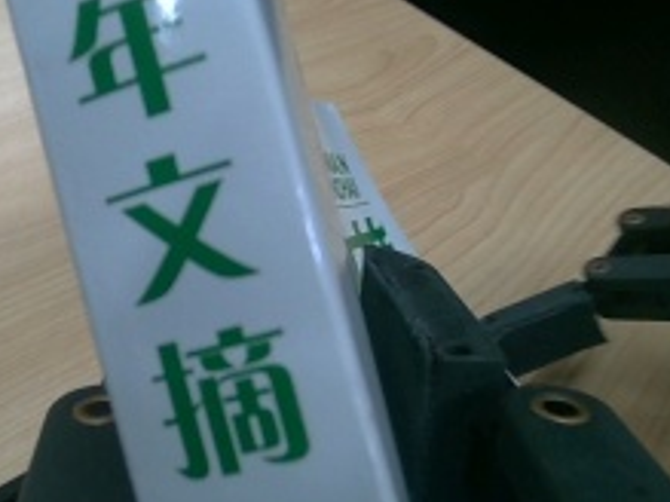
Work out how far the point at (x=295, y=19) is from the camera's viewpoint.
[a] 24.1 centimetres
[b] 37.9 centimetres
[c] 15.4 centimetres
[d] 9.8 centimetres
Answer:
b
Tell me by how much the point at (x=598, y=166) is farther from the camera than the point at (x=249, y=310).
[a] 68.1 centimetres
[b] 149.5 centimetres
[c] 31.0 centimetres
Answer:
c
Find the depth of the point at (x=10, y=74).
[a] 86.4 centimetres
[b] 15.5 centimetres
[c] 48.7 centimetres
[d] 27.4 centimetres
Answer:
d
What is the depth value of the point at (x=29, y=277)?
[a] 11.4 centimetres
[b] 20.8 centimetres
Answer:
b
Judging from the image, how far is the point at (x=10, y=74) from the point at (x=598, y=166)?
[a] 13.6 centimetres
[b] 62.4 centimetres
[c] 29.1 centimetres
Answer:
c
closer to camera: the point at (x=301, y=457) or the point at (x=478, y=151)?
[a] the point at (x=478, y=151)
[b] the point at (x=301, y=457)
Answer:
b
